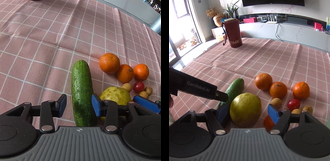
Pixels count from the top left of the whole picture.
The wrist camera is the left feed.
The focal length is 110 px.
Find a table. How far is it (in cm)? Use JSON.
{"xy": [20, 45], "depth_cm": 21.0}
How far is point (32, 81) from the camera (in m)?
0.186
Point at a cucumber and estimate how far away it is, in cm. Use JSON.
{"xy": [82, 88], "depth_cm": 17.2}
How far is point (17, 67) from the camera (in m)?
0.188
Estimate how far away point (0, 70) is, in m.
0.174
